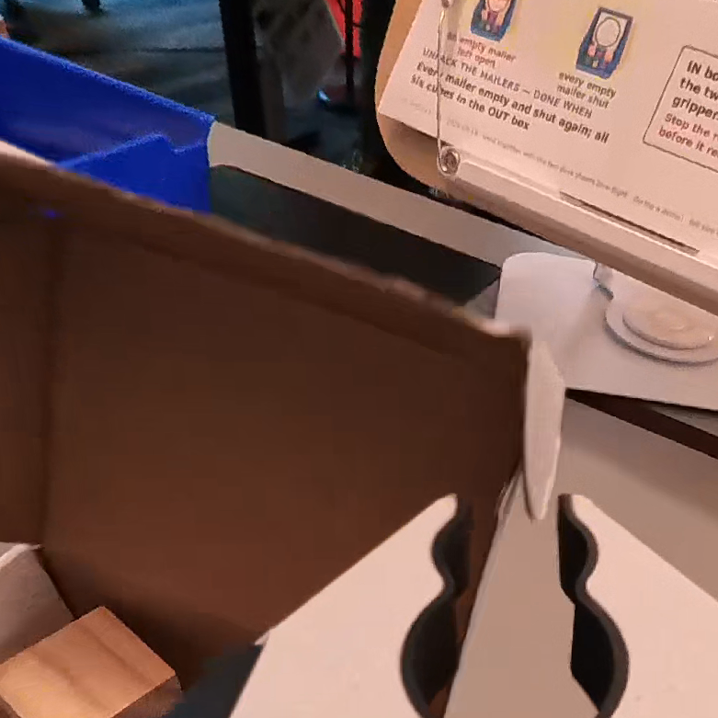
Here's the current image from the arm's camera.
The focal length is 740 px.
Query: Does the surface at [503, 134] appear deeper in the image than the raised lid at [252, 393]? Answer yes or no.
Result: yes
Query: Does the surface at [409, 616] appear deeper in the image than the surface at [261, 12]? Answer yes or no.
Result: no
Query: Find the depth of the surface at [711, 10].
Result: 34.7cm
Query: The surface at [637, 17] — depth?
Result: 36.8cm
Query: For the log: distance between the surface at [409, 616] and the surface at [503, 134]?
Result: 34.7cm
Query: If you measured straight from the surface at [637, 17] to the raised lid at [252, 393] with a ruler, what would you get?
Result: 27.7cm
